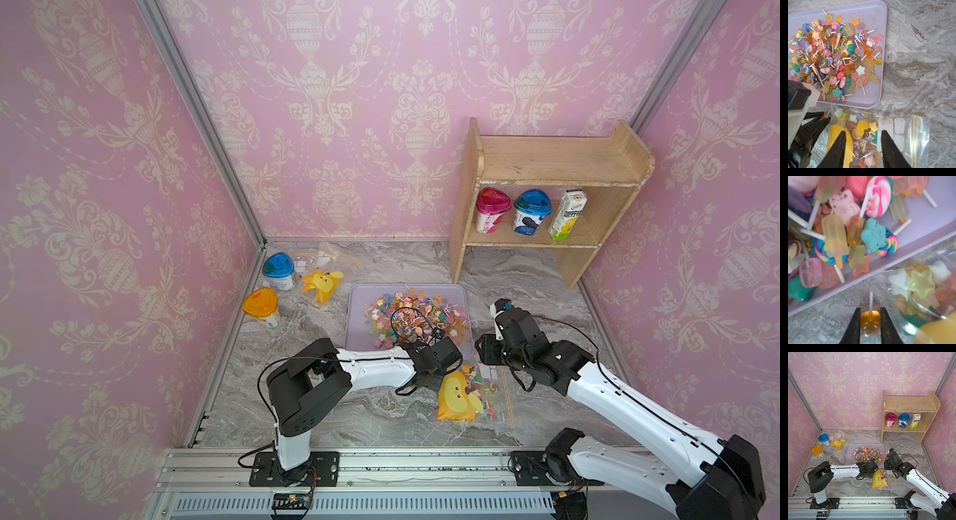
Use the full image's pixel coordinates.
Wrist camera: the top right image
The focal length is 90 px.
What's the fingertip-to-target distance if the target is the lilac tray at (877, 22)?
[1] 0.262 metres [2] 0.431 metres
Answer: 1
